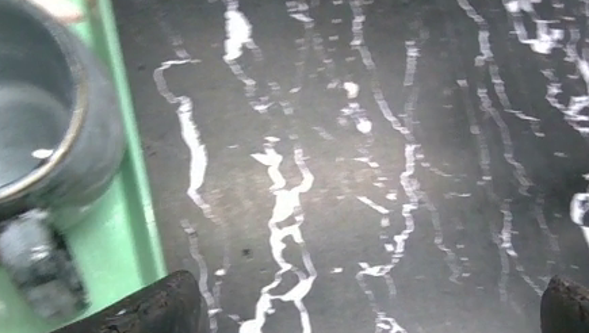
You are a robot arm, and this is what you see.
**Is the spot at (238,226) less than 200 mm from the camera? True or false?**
False

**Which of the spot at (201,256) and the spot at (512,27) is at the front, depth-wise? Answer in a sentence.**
Of the spot at (512,27) and the spot at (201,256), the one nearer the lens is the spot at (201,256).

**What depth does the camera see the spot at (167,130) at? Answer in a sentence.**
The camera sees the spot at (167,130) at a depth of 312 mm.

